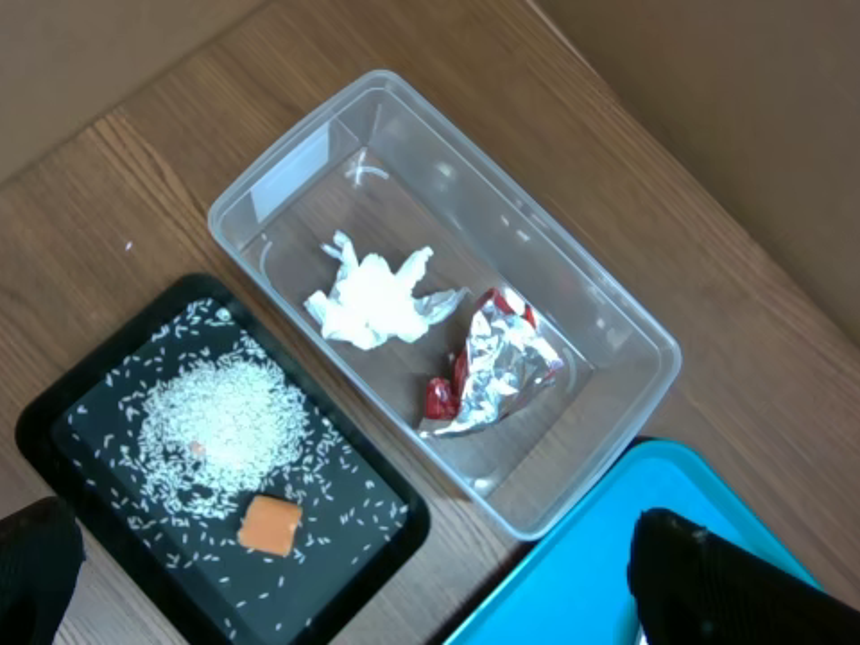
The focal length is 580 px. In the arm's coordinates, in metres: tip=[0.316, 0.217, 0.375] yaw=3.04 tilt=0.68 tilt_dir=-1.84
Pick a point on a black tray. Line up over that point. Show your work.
Black tray: pixel (316, 584)
Spot straight below the gripper: (289, 463)
Offset right in the picture ≈ 0.024 m
Offset up in the picture ≈ -0.092 m
Picture right, in the arm's axes = (cos(yaw), sin(yaw)) = (cos(3.04), sin(3.04)) = (-0.995, 0.101)
Picture up, in the arm's axes = (-sin(yaw), cos(yaw)) = (-0.101, -0.995)
Move = offset right × picture right + offset up × picture up = 0.024 × (-0.995, 0.101) + (-0.092) × (-0.101, -0.995) = (-0.015, 0.094) m
Target = tip + move = (0.316, 0.217) + (-0.015, 0.094) = (0.301, 0.311) m
Length of the move = √((-0.015)² + 0.094²) = 0.095 m
Lined up before moving (within 0.02 m)? 0.095 ≥ 0.02, so no
